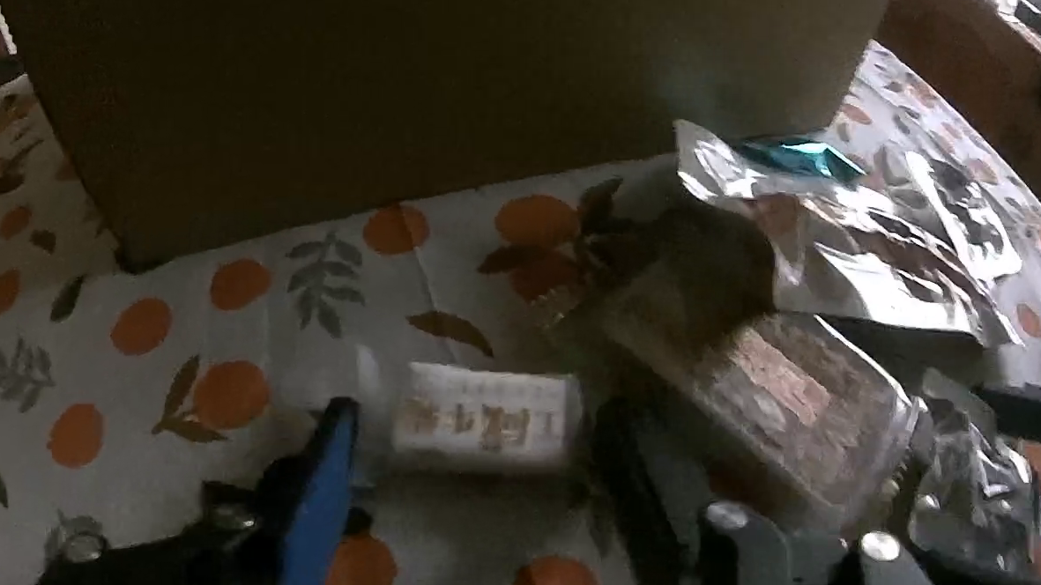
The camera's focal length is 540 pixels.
Question: Let me know the length of the small white printed snack packet near (x=486, y=418). Report lengths in mm. Use a full sentence.
Answer: End to end, the small white printed snack packet near (x=486, y=418) spans about 41 mm.

Question: How much is the width of the small white printed snack packet near (x=486, y=418)? Report lengths in mm. Use a full sentence.
Answer: The width of the small white printed snack packet near (x=486, y=418) is 23 mm.

Question: What's the spatial distance between the brown cardboard box near (x=437, y=16) and the small white printed snack packet near (x=486, y=418)? Report lengths in mm. Use a full sentence.
Answer: The estimated distance from the small white printed snack packet near (x=486, y=418) to the brown cardboard box near (x=437, y=16) is 97 mm.

Question: Depth of the orange-patterned tablecloth near (x=155, y=324) from the viewer? Report lengths in mm. Use a full sentence.
Answer: In this image, the depth of the orange-patterned tablecloth near (x=155, y=324) is roughly 142 mm.

